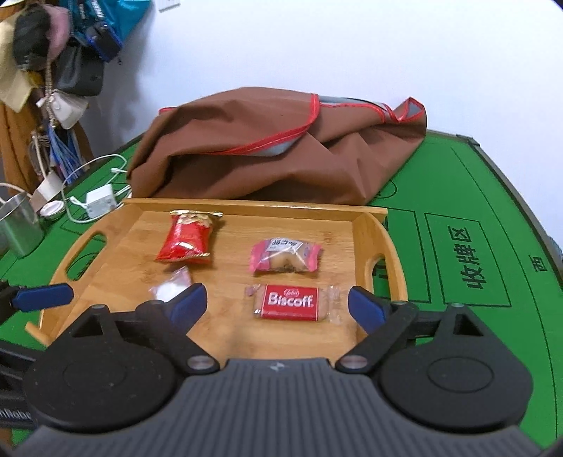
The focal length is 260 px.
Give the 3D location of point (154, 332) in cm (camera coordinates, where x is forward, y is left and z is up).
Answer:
(7.0, 3.8, -3.3)

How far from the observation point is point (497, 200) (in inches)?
13.60

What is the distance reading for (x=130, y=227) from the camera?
0.328 metres

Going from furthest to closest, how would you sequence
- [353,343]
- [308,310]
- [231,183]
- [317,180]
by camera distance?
[231,183], [317,180], [308,310], [353,343]

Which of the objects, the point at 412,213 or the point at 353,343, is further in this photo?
the point at 412,213

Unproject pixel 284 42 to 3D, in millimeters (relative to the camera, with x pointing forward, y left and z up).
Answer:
(585, -20, 490)

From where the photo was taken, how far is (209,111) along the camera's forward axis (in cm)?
33.6

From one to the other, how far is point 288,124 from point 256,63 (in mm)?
467

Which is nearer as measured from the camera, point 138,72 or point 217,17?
point 217,17

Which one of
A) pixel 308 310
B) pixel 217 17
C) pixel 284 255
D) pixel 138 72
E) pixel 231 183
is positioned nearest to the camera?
pixel 308 310

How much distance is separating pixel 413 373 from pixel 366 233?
9.10 inches

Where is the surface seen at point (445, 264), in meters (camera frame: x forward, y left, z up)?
(0.254, -0.193, -0.046)

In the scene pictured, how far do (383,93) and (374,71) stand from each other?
65mm

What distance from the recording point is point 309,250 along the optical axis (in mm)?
248

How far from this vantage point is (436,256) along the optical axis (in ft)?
0.870

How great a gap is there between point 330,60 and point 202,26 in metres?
0.395

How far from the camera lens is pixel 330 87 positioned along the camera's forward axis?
63.3 centimetres

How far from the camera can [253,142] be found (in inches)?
11.25

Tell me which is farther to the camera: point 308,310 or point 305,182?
point 305,182

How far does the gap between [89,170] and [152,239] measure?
423mm

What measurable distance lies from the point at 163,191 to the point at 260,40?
53.6 centimetres

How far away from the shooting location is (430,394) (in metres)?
0.040

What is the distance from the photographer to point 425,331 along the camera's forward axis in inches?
3.10
